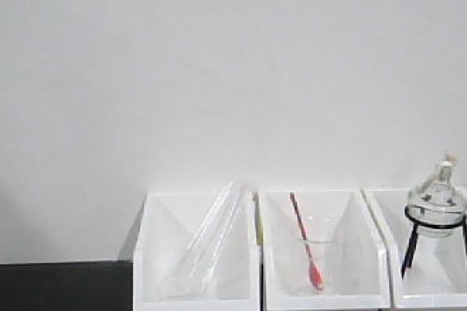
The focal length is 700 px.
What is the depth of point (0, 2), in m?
0.911
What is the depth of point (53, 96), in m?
0.962
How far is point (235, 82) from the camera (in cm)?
97.1
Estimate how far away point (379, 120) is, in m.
0.997
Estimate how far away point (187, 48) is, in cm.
94.4
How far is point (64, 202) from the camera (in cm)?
101.9
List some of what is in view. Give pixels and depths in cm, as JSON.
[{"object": "clear glass tubes", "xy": [203, 235], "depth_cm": 103.0}, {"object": "red glass dropper", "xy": [314, 272], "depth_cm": 98.5}, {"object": "small beaker in bin", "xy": [317, 257], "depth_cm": 99.4}, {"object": "black metal tripod stand", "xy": [409, 253], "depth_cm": 105.3}]
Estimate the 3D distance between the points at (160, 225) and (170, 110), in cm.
17.2
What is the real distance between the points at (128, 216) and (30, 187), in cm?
14.6
